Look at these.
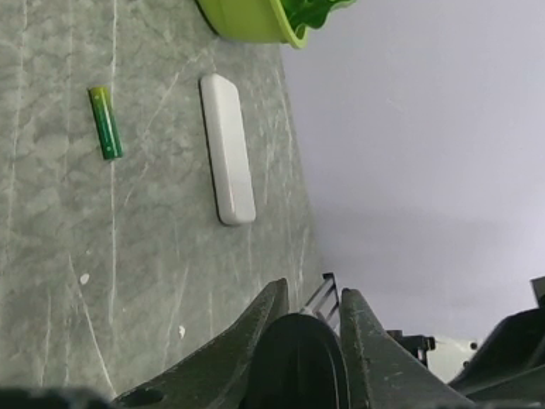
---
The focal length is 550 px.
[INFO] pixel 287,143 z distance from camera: 0.749 metres
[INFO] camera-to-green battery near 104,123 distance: 0.348 metres
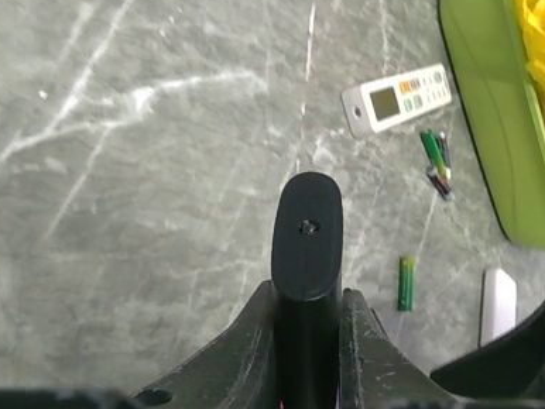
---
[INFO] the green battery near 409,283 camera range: 0.418 metres
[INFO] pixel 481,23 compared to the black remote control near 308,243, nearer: the black remote control near 308,243
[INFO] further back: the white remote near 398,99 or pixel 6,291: the white remote near 398,99
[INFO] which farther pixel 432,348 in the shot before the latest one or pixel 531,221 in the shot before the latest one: pixel 531,221 in the shot before the latest one
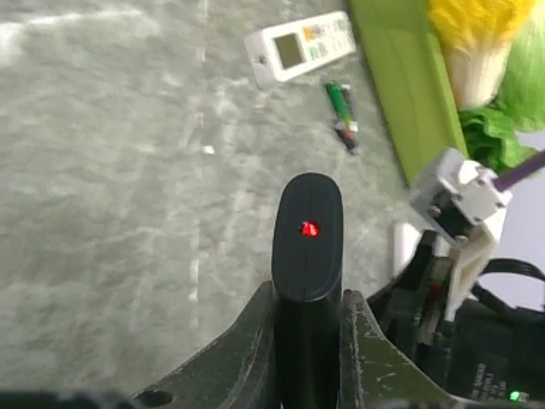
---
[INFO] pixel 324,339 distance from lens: 0.110 metres
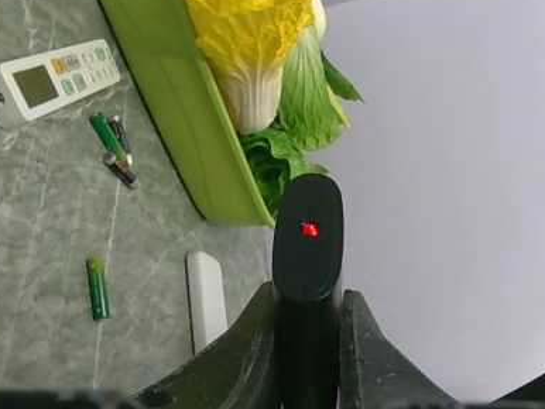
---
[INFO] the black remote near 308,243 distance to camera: 0.114 metres
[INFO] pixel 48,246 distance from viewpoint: 0.368 metres
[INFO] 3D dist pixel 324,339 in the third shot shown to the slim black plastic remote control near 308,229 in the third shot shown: 0.023 metres
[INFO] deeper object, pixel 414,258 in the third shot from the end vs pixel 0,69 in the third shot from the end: pixel 414,258 in the third shot from the end
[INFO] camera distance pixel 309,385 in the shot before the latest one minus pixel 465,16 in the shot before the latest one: -0.330 metres
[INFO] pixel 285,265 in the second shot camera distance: 0.108 metres
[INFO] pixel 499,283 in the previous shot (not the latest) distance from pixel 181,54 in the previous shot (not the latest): 0.655 metres
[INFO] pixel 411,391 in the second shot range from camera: 0.077 metres
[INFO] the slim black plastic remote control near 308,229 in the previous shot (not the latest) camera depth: 0.116 metres
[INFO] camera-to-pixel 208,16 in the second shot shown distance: 0.315 metres
